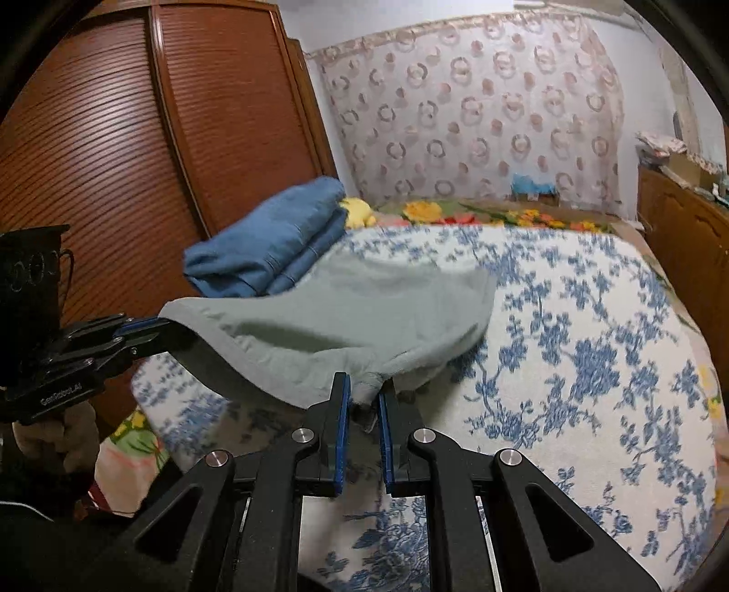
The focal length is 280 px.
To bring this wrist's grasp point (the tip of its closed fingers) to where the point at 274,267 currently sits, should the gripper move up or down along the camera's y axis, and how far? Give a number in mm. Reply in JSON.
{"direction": "up", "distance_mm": 91}

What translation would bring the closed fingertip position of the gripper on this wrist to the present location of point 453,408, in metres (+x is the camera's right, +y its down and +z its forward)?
(0.064, 0.034, 0.056)

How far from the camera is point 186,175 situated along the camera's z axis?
731 millimetres

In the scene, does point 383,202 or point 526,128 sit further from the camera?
point 383,202

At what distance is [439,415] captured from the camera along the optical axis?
183 millimetres

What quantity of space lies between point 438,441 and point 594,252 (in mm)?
379

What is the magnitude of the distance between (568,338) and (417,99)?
2.008 metres

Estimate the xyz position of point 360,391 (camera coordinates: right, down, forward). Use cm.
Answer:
(0.0, 3.2, 10.6)

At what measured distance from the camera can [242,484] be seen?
0.200 feet

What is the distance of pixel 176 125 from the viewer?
0.636 metres

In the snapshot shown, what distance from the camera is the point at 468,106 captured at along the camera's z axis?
4.702ft

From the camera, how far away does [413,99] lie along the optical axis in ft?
5.132

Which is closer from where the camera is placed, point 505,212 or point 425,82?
point 505,212

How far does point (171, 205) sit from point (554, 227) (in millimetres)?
1415

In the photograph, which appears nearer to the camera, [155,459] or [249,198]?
[155,459]

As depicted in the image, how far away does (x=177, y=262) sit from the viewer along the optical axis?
2.612 feet

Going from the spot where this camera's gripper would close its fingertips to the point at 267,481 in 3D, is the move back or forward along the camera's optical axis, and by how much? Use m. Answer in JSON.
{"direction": "back", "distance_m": 0.072}

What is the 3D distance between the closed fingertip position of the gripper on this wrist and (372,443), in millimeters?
75

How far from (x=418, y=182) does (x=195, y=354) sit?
6.841 ft

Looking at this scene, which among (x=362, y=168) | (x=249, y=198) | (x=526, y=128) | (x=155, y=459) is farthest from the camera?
(x=362, y=168)

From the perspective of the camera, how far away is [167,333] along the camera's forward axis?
0.143m

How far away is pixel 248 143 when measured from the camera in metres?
0.912

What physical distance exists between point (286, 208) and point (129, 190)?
0.623 m

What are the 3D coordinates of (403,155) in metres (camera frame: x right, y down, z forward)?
(0.316, -1.119, 1.856)

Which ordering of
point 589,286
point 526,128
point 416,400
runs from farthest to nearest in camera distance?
point 526,128 → point 589,286 → point 416,400

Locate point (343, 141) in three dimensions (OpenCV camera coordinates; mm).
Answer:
(-133, -1320, 1989)

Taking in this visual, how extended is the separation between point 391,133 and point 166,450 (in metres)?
2.165
